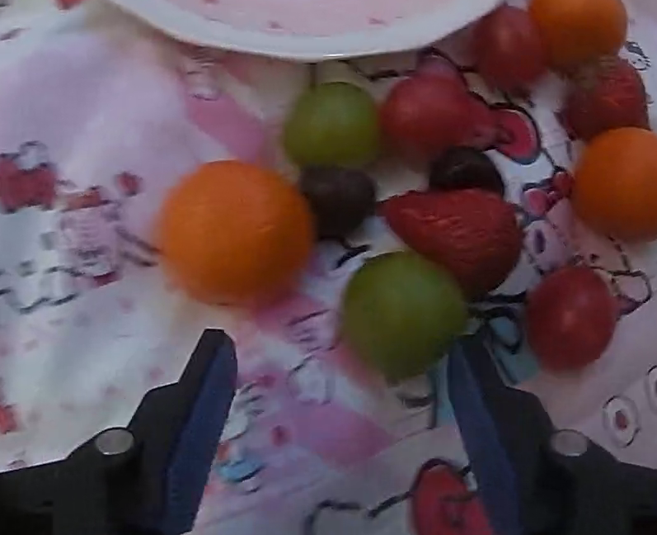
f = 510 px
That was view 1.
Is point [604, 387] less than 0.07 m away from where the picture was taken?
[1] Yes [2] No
2

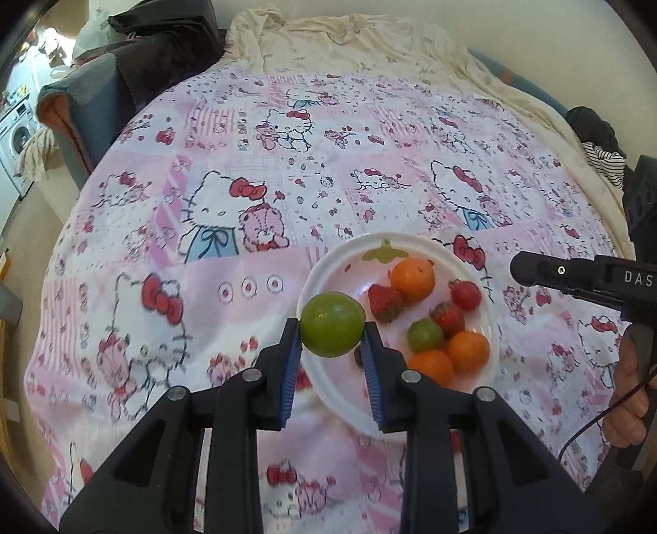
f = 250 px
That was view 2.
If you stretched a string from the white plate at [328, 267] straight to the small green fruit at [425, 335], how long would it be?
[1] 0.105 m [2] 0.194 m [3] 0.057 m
1

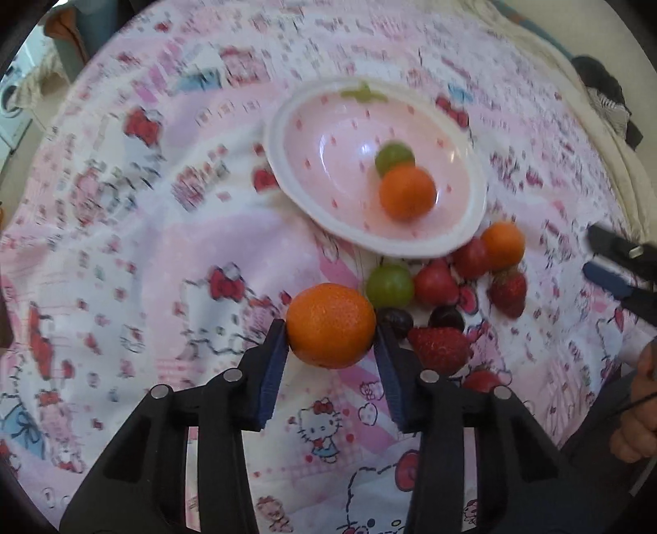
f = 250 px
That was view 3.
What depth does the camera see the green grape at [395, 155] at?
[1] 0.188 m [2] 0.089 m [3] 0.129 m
1

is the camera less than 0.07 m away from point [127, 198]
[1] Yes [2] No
2

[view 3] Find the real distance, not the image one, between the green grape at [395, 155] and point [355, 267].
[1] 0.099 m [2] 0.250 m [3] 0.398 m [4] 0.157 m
1

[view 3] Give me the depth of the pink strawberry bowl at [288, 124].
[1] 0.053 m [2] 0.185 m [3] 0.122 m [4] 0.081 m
2

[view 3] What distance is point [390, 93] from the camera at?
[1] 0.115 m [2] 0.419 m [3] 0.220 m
3

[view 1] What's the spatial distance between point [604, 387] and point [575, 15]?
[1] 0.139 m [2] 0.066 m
1

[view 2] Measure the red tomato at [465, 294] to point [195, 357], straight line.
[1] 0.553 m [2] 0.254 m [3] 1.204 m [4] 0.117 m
2

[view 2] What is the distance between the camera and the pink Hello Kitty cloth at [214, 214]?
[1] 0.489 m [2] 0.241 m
2

